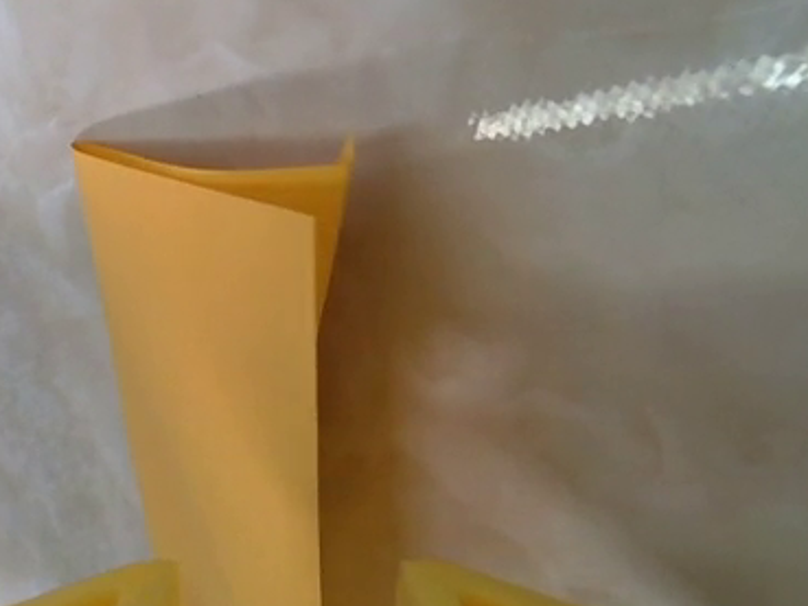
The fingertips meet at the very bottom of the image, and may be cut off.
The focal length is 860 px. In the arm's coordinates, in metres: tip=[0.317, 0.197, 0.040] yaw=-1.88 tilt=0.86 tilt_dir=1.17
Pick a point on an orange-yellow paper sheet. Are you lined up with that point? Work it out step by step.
Orange-yellow paper sheet: pixel (213, 261)
Where the gripper would land if it went straight down: (480, 482)
Gap right in the picture ≈ -0.048 m
Gap up in the picture ≈ 0.019 m
Picture right, in the arm's axes = (cos(yaw), sin(yaw)) = (cos(-1.88), sin(-1.88)) = (-0.304, -0.953)
Picture up, in the arm's axes = (-sin(yaw), cos(yaw)) = (0.953, -0.304)
Move = gap right × picture right + gap up × picture up = -0.048 × (-0.304, -0.953) + 0.019 × (0.953, -0.304) = (0.033, 0.040) m
New position = tip + move = (0.317, 0.197) + (0.033, 0.040) = (0.350, 0.237) m
Distance to move = √(0.033² + 0.040²) = 0.052 m
Lined up (within 0.02 m)? 0.052 ≥ 0.02, so no
